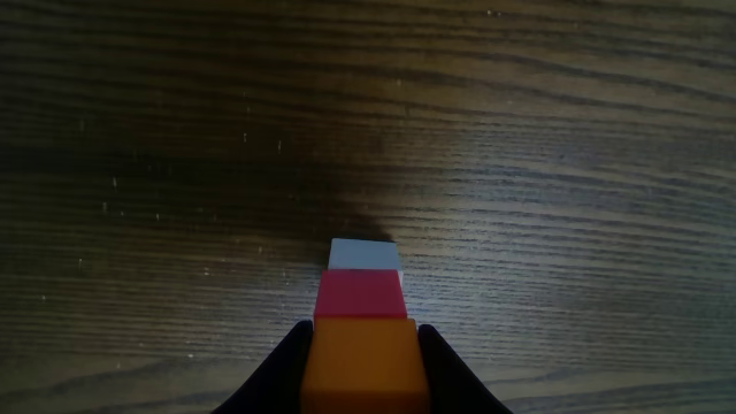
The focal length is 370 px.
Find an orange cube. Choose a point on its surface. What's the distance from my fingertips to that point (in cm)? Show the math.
Where the fingertips would meet: pixel (360, 345), depth ≈ 9.6 cm
Orange cube: pixel (363, 373), depth ≈ 7.8 cm
Ahead = object depth - fingertip depth = 7.8 - 9.6 = -1.8 cm
Right of the fingertips ≈ 0.1 cm
Down from the fingertips ≈ -0.1 cm
Total distance = √(ahead² + right² + down²) = √((-1.8)² + 0.1² + (-0.1)²) = 1.8 cm
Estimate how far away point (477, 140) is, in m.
0.14
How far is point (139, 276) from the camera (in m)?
0.15
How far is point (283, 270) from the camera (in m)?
0.15
